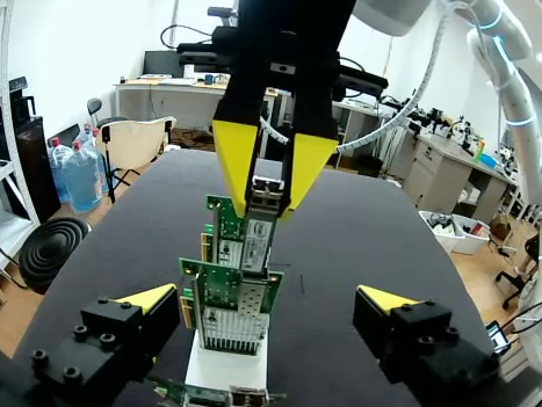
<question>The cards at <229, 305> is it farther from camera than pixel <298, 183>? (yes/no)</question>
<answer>Yes</answer>
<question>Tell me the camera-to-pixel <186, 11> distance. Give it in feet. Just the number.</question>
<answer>7.5</answer>
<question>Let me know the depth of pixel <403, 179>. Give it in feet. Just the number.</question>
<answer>7.0</answer>
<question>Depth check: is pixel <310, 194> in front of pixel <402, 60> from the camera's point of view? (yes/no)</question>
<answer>Yes</answer>
